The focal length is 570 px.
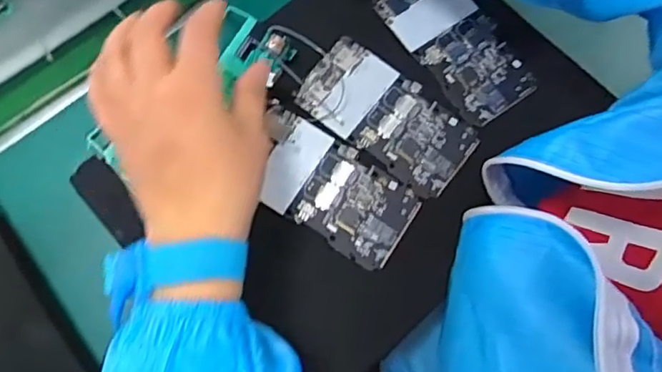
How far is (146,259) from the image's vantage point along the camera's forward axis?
27.8 centimetres

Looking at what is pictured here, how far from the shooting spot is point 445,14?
0.448 meters

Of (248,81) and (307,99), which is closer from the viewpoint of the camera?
(248,81)

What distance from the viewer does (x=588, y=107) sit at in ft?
1.397

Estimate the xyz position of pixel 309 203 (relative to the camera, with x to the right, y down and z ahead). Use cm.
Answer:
(-1.5, 1.2, 39.8)

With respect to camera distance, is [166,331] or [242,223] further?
[242,223]

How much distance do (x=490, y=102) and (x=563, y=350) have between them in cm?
23.3

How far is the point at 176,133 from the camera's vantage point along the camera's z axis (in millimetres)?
279

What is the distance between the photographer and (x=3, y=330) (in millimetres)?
385

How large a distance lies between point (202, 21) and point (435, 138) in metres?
0.189

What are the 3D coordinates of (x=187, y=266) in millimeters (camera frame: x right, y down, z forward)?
(-69, 39, 274)

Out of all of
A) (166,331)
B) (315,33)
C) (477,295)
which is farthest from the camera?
(315,33)

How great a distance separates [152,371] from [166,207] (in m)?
0.077

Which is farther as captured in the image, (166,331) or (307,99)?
(307,99)

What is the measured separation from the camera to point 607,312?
214mm

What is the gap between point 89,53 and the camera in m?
0.461

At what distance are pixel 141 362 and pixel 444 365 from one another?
150mm

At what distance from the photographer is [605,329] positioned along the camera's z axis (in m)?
0.208

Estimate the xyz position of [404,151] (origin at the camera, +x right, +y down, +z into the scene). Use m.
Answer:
(0.054, -0.025, 0.415)

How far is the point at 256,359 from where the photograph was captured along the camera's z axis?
0.272 meters

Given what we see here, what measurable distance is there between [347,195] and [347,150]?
0.112ft

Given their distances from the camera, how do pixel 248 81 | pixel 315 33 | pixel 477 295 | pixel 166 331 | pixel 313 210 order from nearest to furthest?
pixel 166 331, pixel 477 295, pixel 248 81, pixel 313 210, pixel 315 33

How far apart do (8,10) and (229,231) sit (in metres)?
0.307
